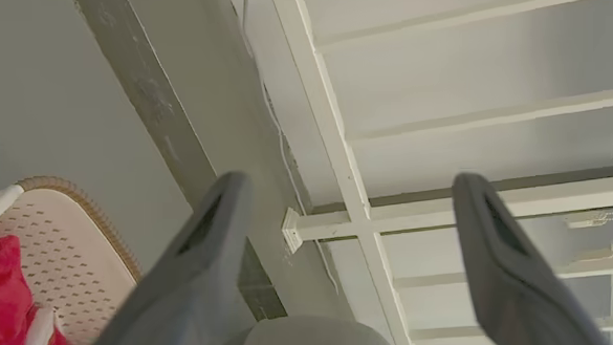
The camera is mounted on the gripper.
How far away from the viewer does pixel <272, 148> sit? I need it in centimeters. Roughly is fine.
Roughly 107 cm

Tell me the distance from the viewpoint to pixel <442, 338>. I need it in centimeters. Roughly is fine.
Roughly 119 cm

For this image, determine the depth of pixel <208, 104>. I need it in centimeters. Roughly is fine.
Roughly 83 cm

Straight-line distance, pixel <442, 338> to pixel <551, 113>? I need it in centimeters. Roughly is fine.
Roughly 62 cm

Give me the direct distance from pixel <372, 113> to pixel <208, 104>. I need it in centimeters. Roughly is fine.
Roughly 46 cm

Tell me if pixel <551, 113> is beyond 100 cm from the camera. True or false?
False

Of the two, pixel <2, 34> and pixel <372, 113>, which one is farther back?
Pixel <372, 113>

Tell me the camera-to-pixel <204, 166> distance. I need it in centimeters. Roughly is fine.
Roughly 82 cm

